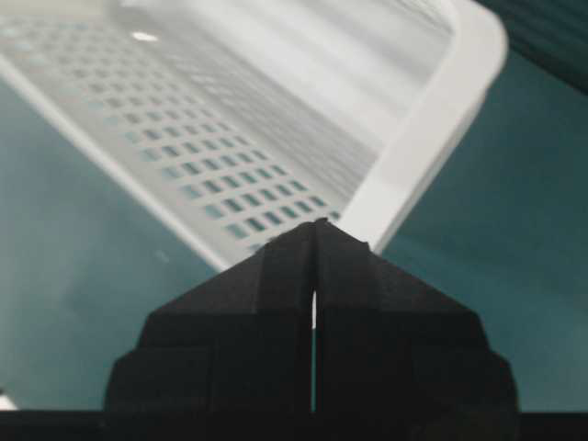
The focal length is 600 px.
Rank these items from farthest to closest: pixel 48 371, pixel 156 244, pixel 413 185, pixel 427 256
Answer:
1. pixel 48 371
2. pixel 156 244
3. pixel 427 256
4. pixel 413 185

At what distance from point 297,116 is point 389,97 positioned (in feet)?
0.189

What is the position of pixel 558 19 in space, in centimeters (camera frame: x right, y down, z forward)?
(12.6, -9.8, 28.1)

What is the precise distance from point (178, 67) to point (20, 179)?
0.185 m

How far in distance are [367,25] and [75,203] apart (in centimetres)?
25.9

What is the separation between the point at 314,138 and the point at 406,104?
58 millimetres

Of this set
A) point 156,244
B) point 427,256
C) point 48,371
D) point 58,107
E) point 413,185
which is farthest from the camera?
point 48,371

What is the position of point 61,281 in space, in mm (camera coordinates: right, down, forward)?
(-184, 42, 478)

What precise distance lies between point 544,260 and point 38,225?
379mm

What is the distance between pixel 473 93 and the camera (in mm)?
194

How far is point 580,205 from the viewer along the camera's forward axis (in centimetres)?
28.9

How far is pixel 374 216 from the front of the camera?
0.718 feet

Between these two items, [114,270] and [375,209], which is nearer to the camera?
[375,209]

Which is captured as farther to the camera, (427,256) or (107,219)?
(107,219)

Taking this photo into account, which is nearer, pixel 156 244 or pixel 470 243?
pixel 470 243

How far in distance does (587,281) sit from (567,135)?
2.83 inches

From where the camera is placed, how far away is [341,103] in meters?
0.342

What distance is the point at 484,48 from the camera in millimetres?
189

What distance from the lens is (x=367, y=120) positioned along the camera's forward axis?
335 millimetres

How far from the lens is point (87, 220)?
453 millimetres

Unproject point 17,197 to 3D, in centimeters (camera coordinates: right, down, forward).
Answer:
(-22.4, -2.6, 49.0)

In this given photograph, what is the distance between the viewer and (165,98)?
0.355 metres

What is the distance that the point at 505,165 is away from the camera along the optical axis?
0.303 meters
